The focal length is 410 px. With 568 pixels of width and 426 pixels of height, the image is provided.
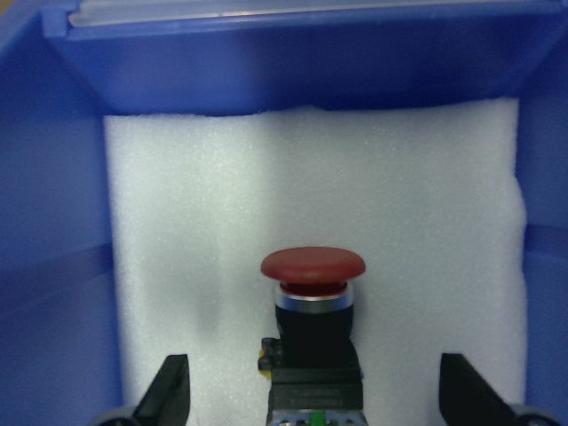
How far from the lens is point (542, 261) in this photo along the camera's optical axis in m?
0.160

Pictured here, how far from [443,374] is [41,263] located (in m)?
0.139

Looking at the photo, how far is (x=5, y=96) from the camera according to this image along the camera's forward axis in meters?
0.120

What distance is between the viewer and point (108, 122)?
0.568 ft

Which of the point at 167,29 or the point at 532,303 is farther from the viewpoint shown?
the point at 532,303

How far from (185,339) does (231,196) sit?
65 millimetres

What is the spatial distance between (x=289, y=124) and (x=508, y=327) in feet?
0.414

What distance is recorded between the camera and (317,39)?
0.467 ft

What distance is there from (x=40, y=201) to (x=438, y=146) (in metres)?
0.150

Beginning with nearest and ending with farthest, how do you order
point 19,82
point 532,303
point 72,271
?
point 19,82
point 72,271
point 532,303

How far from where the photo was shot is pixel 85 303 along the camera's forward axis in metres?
0.155

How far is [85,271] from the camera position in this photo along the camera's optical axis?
15.6 centimetres

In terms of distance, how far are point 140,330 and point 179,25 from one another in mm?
123

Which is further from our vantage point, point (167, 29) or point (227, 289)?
point (227, 289)

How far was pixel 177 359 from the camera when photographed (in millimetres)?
139

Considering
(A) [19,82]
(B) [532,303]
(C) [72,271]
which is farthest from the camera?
(B) [532,303]

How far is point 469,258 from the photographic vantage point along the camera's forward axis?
0.173 metres

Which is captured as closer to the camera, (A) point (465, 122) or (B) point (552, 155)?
(B) point (552, 155)

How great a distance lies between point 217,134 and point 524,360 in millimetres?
161

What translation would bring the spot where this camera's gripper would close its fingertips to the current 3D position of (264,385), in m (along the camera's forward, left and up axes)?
(0.017, 0.022, -0.016)

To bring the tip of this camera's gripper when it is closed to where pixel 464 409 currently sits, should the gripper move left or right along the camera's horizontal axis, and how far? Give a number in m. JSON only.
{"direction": "right", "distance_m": 0.042}

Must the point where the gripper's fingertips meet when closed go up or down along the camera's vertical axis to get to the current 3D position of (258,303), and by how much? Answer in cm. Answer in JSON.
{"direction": "up", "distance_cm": 1.9}

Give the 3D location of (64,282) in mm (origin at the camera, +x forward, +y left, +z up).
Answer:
(143, 77, -24)

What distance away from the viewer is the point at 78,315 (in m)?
0.150

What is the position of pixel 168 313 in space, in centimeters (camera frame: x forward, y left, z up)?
(17.6, 5.1, -4.2)

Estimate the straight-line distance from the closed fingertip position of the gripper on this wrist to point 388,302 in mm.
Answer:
40

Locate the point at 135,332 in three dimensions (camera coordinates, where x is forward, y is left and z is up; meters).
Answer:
(0.177, 0.065, -0.051)
